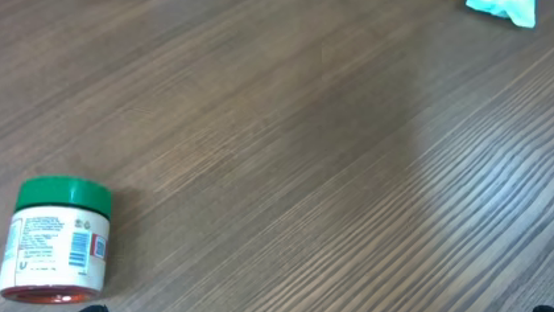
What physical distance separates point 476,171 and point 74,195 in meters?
0.35

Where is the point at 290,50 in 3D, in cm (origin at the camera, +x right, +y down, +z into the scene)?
(1.7, -11.4, 47.4)

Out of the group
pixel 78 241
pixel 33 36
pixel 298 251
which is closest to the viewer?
pixel 78 241

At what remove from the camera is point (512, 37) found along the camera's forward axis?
482 millimetres

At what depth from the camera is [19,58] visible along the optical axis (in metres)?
0.47

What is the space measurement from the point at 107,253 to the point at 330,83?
0.875 feet

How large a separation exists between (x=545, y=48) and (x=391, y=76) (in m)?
0.20

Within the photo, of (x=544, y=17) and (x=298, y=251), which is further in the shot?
(x=544, y=17)

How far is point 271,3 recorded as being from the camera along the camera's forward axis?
507mm

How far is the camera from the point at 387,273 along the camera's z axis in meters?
0.36

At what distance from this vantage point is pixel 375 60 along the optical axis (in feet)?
1.53

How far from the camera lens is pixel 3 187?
40.5 cm

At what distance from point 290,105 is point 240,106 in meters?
0.05

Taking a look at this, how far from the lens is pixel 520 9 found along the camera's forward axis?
472 mm

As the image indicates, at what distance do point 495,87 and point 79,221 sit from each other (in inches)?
16.53

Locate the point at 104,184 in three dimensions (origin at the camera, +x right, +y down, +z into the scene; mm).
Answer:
(-154, 26, 404)

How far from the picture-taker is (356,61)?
467 mm

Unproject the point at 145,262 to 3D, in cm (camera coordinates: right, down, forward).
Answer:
(-10.9, 9.0, 36.9)

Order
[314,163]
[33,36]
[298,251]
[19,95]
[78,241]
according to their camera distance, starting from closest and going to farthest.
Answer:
[78,241] → [298,251] → [314,163] → [19,95] → [33,36]

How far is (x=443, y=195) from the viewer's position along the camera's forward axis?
0.39 metres

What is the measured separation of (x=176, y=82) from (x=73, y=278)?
0.724 ft

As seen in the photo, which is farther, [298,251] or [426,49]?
[426,49]

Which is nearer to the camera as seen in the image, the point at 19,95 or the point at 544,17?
the point at 19,95
